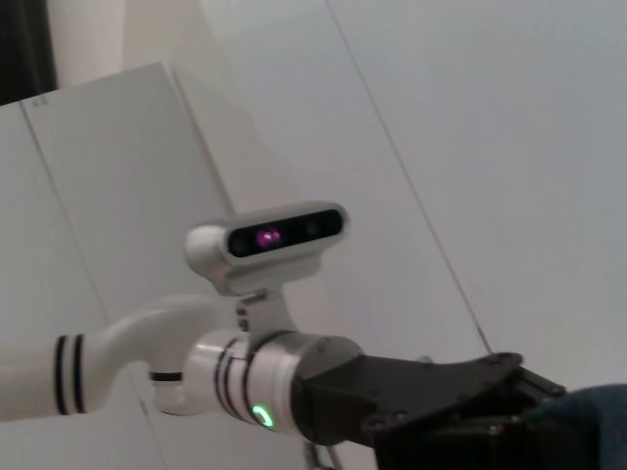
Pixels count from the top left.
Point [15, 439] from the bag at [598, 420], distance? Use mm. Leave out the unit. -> 1386
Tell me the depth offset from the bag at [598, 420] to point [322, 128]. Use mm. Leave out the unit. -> 695
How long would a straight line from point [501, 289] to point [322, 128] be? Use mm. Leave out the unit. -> 371
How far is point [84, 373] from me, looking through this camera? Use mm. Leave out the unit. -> 413
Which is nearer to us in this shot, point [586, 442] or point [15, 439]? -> point [586, 442]
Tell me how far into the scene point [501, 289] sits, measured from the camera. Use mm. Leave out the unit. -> 681
